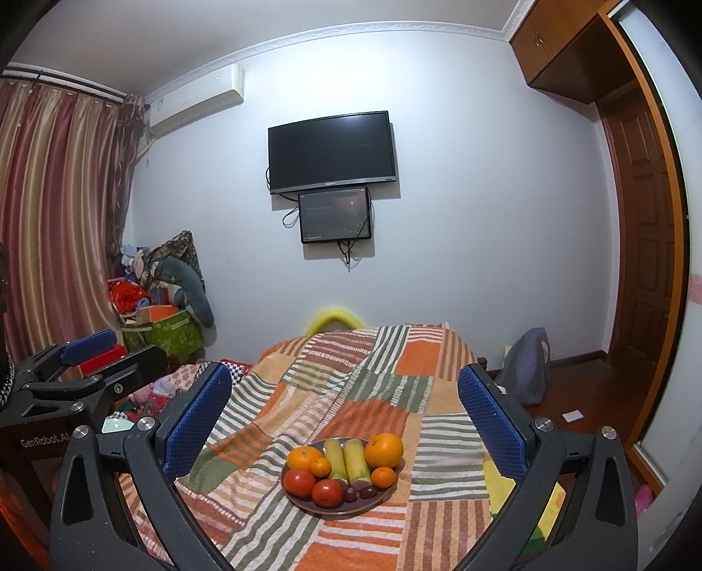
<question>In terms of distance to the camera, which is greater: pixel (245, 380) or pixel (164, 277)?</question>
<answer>Pixel (164, 277)</answer>
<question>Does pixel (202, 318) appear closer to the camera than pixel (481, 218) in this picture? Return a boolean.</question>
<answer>False</answer>
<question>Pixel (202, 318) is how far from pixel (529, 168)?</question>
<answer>~7.7 feet</answer>
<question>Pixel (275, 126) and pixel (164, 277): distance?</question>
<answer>~4.0 feet</answer>
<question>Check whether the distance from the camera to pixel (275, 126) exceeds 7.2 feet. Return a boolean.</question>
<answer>False</answer>
